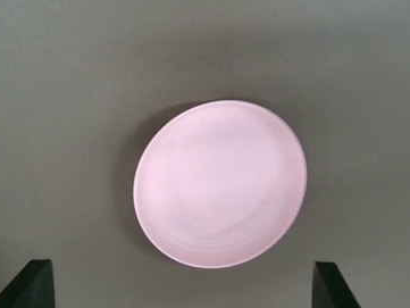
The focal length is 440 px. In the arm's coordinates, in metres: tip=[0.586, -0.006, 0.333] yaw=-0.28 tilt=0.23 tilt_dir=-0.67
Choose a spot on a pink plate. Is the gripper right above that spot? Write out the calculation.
Pink plate: at (220, 183)
Going straight down, the gripper lands at: (135, 128)
Offset right in the image ≈ 0.094 m
Offset up in the image ≈ -0.071 m
Image right, in the arm's axes = (cos(yaw), sin(yaw)) = (cos(-0.28), sin(-0.28)) = (0.961, -0.276)
Image up, in the arm's axes = (-sin(yaw), cos(yaw)) = (0.276, 0.961)
Move = offset right * image right + offset up * image up = 0.094 * (0.961, -0.276) + (-0.071) * (0.276, 0.961) = (0.071, -0.094) m
Target = tip + move = (0.586, -0.006) + (0.071, -0.094) = (0.657, -0.100) m
Length of the move = sqrt(0.071^2 + (-0.094)^2) = 0.118 m
Lined up (within 0.02 m)? 0.118 >= 0.02, so no
